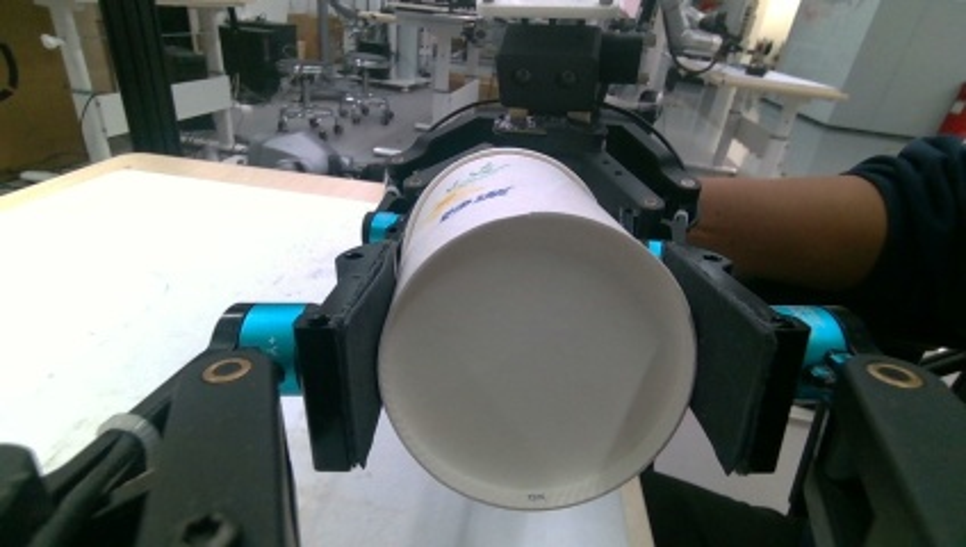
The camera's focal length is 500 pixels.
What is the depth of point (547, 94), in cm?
20.5
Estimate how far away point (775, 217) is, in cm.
30.8
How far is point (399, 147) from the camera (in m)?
3.031
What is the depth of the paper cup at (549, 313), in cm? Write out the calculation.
True span ~ 5.2 cm
Edge pixels: (409, 450), (629, 236)
Apparent span = sqrt((629 - 409)**2 + (450 - 236)**2) = 307 px
Depth = focal length * true span / apparent span = 500 * 5.2 / 307 = 8.5 cm
